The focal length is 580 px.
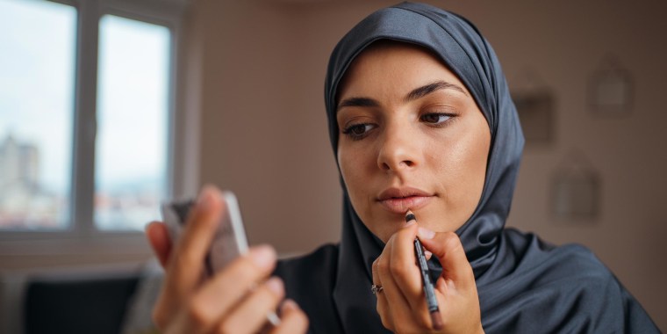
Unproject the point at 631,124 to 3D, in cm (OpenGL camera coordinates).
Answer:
(179, 26, -347)

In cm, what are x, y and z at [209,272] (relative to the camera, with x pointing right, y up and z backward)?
(-12, -10, -54)

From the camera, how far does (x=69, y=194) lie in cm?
376

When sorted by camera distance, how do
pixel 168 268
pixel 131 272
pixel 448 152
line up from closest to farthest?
pixel 168 268
pixel 448 152
pixel 131 272

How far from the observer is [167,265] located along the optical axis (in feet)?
1.88

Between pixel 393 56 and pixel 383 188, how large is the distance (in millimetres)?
195

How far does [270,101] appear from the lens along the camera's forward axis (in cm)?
479

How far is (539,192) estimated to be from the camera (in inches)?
148

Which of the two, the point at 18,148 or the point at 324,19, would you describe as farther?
the point at 324,19

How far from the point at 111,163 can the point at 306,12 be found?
200 cm

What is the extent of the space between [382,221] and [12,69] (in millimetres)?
3411

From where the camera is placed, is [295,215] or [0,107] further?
[295,215]

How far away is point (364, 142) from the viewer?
2.85 ft

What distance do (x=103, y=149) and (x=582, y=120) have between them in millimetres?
3123

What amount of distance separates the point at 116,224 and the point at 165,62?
1233 mm

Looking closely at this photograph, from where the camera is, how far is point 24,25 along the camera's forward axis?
3.54 meters

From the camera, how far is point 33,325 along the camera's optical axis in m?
2.97

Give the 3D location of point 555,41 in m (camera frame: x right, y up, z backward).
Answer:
(1.43, 0.81, -3.72)

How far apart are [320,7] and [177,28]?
1157mm

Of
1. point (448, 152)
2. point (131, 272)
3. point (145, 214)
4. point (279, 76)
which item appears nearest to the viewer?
point (448, 152)

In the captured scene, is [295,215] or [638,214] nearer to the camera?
[638,214]

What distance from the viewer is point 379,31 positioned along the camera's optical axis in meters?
0.84

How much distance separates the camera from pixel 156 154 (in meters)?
4.22
